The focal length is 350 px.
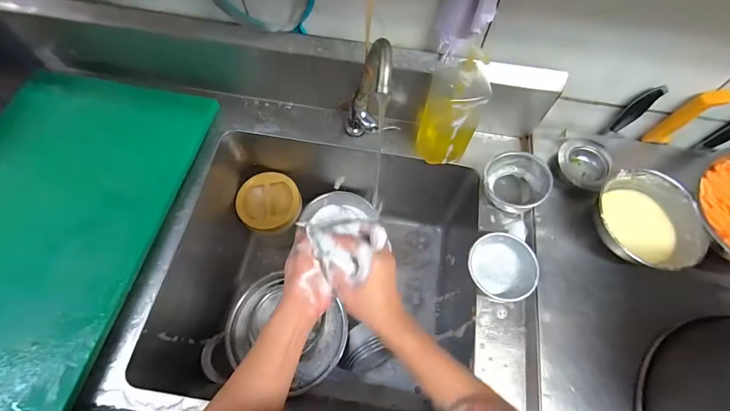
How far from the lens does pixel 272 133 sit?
70.2 centimetres

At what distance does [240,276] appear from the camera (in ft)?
2.853

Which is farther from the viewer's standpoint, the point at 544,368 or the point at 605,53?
the point at 605,53

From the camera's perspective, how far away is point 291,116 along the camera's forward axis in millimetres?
719

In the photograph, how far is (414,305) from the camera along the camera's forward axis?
84.5cm

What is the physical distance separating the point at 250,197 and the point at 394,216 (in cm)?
37.3

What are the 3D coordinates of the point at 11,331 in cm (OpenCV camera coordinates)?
(-50.5, 18.0, 51.4)

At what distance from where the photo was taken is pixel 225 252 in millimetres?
812

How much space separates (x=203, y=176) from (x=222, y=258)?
0.232m

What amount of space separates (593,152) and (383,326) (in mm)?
523

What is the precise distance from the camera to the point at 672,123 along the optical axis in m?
0.634

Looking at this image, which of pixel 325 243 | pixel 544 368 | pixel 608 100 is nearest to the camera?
pixel 325 243

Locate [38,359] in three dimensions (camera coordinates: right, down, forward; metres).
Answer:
(-0.453, 0.213, 0.499)

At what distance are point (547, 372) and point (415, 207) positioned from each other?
49.4 cm

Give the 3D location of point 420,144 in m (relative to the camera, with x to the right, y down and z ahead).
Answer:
(0.107, -0.118, 0.680)

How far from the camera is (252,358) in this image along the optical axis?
1.246 feet

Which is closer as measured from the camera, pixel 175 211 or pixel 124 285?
pixel 124 285

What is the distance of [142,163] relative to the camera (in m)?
0.654

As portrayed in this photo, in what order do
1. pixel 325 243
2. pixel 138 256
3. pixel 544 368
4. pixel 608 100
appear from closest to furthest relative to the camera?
pixel 325 243
pixel 544 368
pixel 138 256
pixel 608 100

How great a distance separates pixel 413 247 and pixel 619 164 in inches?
19.38

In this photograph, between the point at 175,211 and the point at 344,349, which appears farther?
the point at 344,349

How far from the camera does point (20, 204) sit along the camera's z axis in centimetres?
60.8

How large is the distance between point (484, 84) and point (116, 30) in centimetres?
63.9
